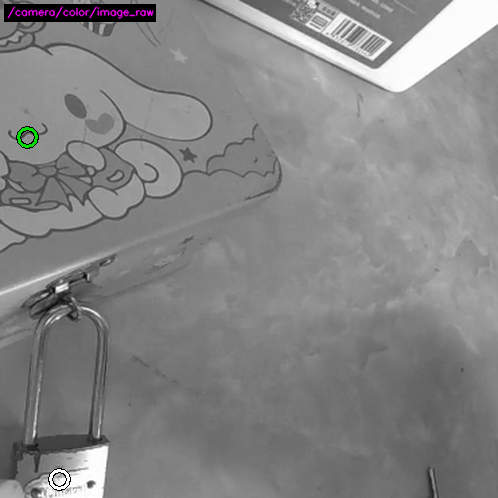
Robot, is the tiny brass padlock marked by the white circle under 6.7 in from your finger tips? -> Yes.
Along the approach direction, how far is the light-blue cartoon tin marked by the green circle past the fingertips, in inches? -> 3.1
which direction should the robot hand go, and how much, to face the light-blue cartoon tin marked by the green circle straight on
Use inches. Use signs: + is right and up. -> [-2.9, 1.7]
